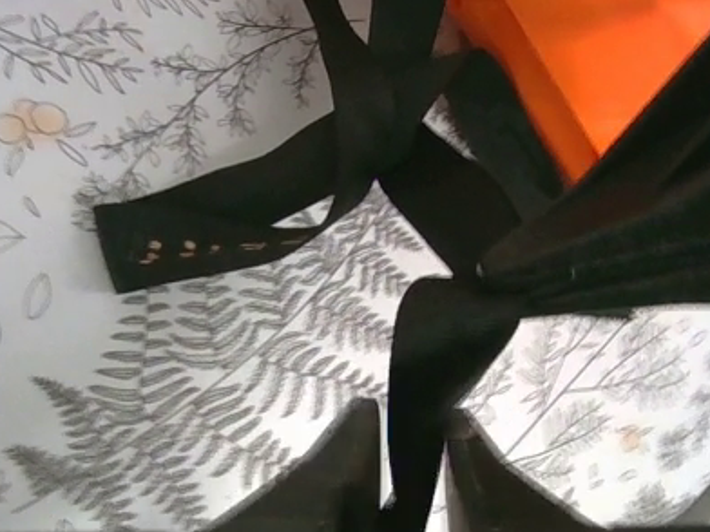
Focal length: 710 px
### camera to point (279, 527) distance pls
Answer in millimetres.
81 mm

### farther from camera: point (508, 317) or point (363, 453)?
point (508, 317)

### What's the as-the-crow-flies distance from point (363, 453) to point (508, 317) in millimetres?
40 mm

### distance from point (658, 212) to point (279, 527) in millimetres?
76 mm

